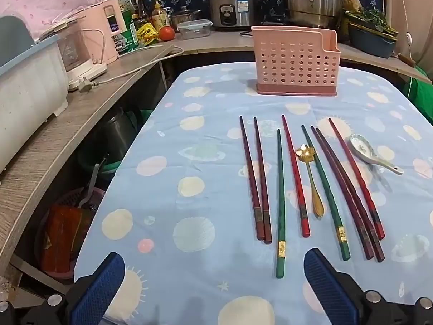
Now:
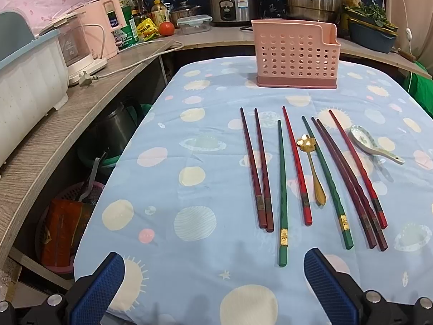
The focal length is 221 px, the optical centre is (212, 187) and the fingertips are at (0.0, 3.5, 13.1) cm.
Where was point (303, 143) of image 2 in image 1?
[302, 153]
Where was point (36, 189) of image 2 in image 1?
[36, 197]
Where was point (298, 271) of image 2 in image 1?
[295, 283]
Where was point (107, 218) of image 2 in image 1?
[107, 227]
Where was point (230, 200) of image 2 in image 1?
[229, 211]
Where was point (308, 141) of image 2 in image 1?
[307, 151]
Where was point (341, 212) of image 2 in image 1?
[339, 224]
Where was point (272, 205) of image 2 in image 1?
[270, 216]
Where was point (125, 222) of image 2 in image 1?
[124, 231]
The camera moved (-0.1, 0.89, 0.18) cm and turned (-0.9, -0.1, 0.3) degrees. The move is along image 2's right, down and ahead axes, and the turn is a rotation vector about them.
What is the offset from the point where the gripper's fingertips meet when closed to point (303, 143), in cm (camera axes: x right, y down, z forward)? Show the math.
Same point in image 1: (302, 153)
Lens distortion: small
With the camera's turn undone = (302, 153) rotated by (0.9, 0.1, -0.3) degrees = (302, 149)
Shift in y = 149 - 143 = 6 px, too small to triangulate
Depth by eye ≈ 29.1 cm
Right of the camera ≈ 12.9 cm
Down from the camera ≈ -6.2 cm
From the fingertips = (right, down, depth) - fingertips = (12.9, -6.2, 29.1) - (0.0, 3.5, 13.1) = (12.9, -9.7, 16.0) cm
Between the fingers? no
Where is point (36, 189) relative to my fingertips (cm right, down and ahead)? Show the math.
Same point in image 1: (36, 197)
Lens distortion: too large to triangulate
Depth by eye ≈ 23.5 cm
Right of the camera ≈ -24.5 cm
Down from the camera ≈ 0.3 cm
From the fingertips = (right, down, depth) - fingertips = (-24.5, 0.3, 23.5) - (0.0, 3.5, 13.1) = (-24.5, -3.2, 10.4) cm
Between the fingers? no
